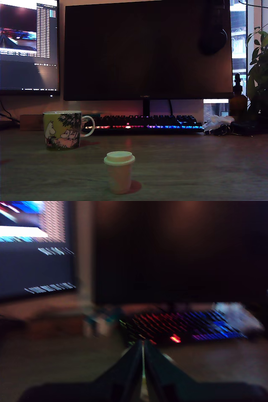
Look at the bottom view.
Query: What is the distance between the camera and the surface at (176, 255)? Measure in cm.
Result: 50.4 centimeters
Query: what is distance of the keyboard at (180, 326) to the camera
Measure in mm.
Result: 559 millimeters
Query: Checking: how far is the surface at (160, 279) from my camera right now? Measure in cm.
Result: 52.2 centimeters
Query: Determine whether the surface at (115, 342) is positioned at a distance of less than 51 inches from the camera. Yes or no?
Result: Yes
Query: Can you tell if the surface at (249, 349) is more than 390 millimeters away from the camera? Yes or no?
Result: Yes
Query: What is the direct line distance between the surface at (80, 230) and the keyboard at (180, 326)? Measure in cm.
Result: 38.2 centimeters
